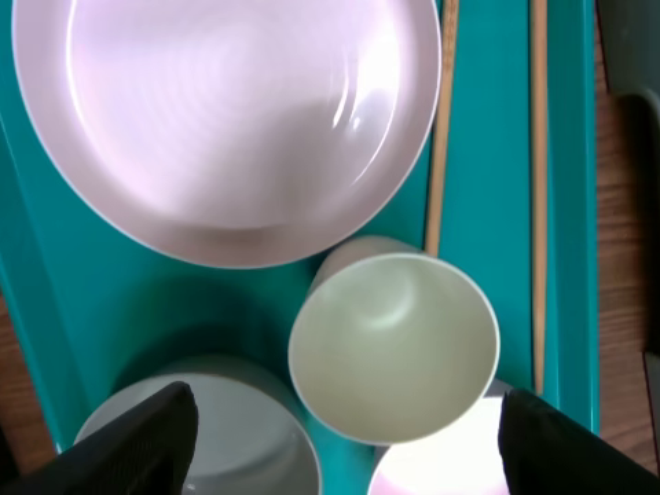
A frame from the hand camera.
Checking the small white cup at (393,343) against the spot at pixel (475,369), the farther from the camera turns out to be the small white cup at (393,343).
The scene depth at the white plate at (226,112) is 223mm.
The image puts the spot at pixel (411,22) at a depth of 212mm.
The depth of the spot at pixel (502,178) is 232mm.
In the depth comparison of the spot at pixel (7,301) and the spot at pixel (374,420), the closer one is the spot at pixel (374,420).
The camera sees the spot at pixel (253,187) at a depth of 231mm.
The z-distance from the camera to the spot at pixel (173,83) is 219mm.
